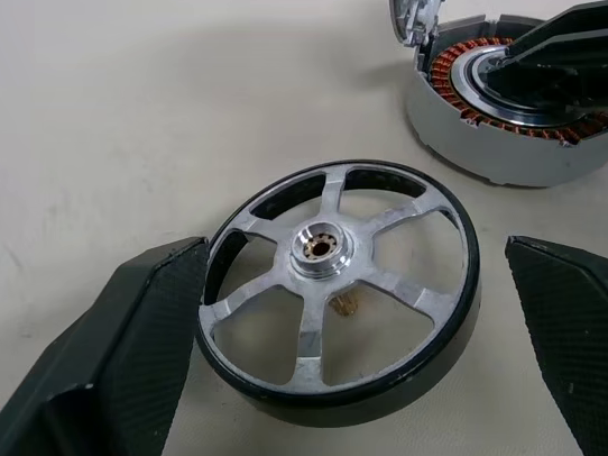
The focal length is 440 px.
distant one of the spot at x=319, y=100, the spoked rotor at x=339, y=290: the spot at x=319, y=100
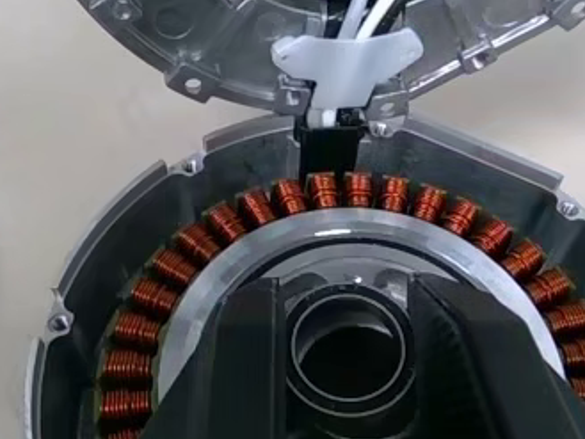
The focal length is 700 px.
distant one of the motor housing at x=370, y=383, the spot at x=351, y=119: the spot at x=351, y=119
